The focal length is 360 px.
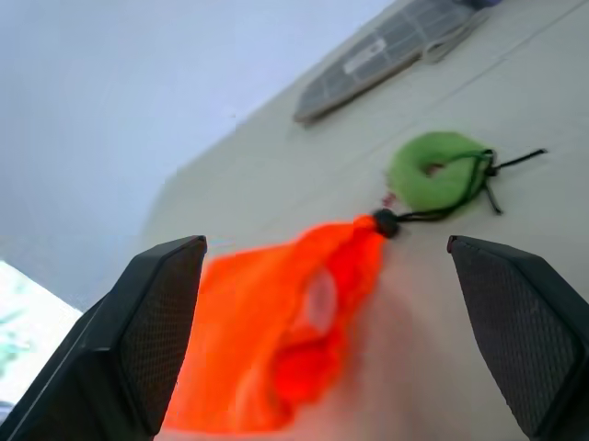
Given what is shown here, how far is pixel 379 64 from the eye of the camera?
15.64 inches

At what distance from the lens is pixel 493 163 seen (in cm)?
20.6

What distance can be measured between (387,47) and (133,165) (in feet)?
2.07

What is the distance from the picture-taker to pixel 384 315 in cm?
18.6

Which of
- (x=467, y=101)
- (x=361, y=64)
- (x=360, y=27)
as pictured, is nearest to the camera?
(x=467, y=101)

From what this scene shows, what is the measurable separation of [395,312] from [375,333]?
0.048 ft

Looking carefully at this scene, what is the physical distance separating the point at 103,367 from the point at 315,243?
163 mm

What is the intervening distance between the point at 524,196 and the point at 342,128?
0.736 ft

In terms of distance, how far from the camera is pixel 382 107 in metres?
0.36

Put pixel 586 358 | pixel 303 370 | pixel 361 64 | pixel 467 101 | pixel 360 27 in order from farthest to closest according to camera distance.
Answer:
1. pixel 360 27
2. pixel 361 64
3. pixel 467 101
4. pixel 303 370
5. pixel 586 358

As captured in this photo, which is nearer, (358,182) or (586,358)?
(586,358)

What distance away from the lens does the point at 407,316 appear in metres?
0.18

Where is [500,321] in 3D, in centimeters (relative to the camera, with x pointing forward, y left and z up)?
(7.8, -4.5, -2.2)

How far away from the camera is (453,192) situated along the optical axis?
0.665 feet

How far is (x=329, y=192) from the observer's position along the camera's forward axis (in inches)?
12.04

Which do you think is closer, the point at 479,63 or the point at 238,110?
the point at 479,63

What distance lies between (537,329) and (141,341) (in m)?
0.07

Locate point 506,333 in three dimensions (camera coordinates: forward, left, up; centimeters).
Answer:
(7.5, -4.5, -2.4)

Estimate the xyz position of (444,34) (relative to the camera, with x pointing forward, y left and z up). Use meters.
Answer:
(0.359, -0.150, 0.188)

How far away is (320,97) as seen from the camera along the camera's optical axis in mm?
441

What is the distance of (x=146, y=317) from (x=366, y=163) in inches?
10.25

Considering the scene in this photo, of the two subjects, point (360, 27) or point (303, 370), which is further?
point (360, 27)

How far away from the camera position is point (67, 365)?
54 mm
